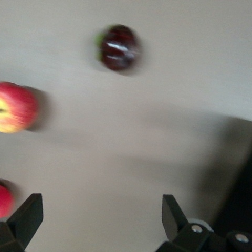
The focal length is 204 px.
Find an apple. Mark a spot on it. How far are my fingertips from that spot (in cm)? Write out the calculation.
Where the fingertips would meet: at (102, 205), depth ≈ 16.4 cm
Apple: at (7, 106), depth ≈ 27.6 cm
Ahead = object depth - fingertip depth = 27.6 - 16.4 = 11.2 cm
Right of the fingertips ≈ -13.6 cm
Down from the fingertips ≈ -9.1 cm
Straight-line distance = √(ahead² + right² + down²) = √(11.2² + (-13.6)² + (-9.1)²) = 19.8 cm
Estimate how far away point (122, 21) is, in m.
0.306
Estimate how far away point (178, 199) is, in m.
0.349
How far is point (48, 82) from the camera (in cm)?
33.0
